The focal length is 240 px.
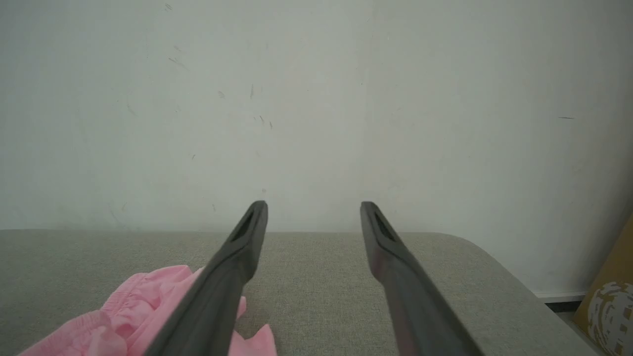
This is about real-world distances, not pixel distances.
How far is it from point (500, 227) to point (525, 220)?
64mm

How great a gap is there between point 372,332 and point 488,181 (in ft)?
1.57

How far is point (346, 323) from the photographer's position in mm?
272

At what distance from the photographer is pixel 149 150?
53.1cm

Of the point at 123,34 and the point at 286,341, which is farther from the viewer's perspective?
the point at 123,34

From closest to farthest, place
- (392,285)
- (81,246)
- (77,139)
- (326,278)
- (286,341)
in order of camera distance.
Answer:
(392,285) → (286,341) → (326,278) → (81,246) → (77,139)

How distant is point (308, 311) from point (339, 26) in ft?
1.55

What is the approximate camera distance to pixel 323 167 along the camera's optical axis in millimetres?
552

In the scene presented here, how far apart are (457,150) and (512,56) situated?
0.21 meters

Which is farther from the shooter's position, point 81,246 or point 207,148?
point 207,148

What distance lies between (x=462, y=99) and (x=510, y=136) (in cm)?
14.3

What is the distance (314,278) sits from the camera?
0.34 metres

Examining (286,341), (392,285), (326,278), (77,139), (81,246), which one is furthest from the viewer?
(77,139)

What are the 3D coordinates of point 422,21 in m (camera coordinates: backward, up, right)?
(-0.444, 0.290, 0.199)

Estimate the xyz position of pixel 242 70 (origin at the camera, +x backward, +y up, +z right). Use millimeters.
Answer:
(-472, 207, -142)

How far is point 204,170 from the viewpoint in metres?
0.55

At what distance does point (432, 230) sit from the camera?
23.94 inches

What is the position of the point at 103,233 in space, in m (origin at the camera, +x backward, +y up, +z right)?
(-0.445, -0.106, -0.400)

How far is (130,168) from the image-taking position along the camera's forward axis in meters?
0.55

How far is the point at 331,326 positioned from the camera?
0.885 ft

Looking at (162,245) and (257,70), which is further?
(257,70)

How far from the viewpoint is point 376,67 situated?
1.552ft

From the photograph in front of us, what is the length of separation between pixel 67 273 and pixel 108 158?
29.9 centimetres
